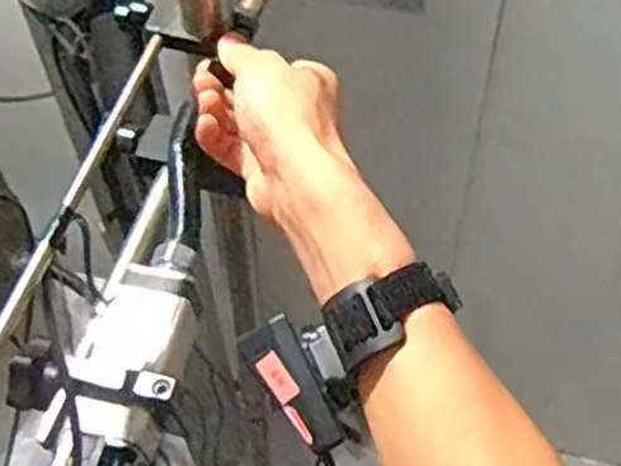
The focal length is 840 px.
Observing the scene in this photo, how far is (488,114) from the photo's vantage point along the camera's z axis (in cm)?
106.7

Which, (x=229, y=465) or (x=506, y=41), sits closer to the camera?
(x=506, y=41)

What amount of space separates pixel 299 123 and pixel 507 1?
599 millimetres

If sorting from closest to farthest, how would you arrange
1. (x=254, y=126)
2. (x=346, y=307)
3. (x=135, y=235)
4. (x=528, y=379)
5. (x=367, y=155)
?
(x=346, y=307), (x=254, y=126), (x=135, y=235), (x=367, y=155), (x=528, y=379)

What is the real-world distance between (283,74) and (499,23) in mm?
591

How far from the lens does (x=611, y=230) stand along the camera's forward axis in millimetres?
1225

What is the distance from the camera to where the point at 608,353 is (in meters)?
1.483

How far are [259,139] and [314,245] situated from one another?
0.213 ft

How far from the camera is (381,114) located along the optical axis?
1.067 m

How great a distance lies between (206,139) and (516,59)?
61.1 centimetres

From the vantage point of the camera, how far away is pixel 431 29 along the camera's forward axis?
3.228ft

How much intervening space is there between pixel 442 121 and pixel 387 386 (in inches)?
29.49

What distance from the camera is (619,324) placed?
141.9cm

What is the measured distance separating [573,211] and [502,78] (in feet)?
0.883

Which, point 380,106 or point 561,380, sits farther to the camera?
point 561,380

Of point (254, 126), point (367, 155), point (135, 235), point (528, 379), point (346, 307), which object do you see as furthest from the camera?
point (528, 379)

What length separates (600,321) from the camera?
1.419 meters

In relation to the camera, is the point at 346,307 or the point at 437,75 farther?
the point at 437,75

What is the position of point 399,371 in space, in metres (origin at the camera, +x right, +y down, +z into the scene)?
(0.039, 0.061, 0.368)

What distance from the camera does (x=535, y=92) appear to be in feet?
3.402

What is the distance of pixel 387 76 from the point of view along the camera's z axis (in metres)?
1.027

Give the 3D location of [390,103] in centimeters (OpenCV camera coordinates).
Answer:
(9.9, -15.8, 105.2)

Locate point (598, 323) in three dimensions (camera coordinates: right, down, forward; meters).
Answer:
(0.497, 0.155, 1.423)
